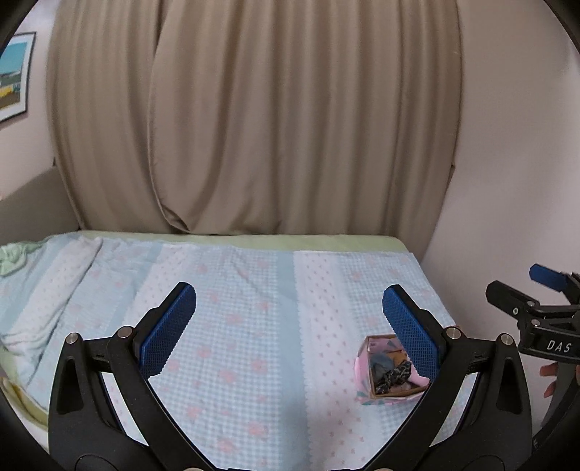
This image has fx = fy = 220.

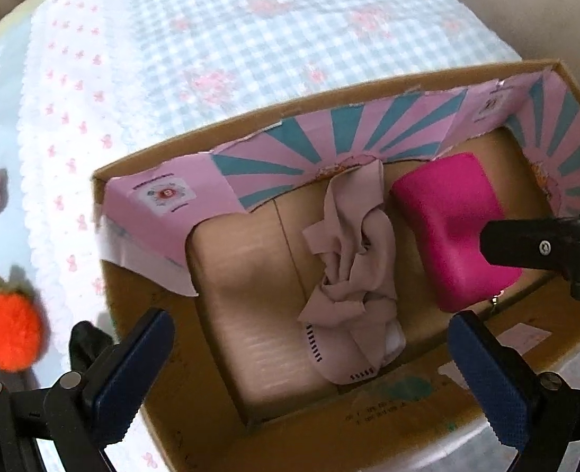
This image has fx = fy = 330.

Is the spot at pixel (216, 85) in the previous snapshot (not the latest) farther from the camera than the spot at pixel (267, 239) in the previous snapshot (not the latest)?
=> No.
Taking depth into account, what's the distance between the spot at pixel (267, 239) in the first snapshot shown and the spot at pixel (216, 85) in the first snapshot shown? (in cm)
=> 68.9 cm.
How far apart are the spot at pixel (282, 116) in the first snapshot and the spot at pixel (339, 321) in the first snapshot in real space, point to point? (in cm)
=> 77.9 cm.
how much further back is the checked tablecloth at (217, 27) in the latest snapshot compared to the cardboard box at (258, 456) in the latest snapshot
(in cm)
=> 13.1 cm.
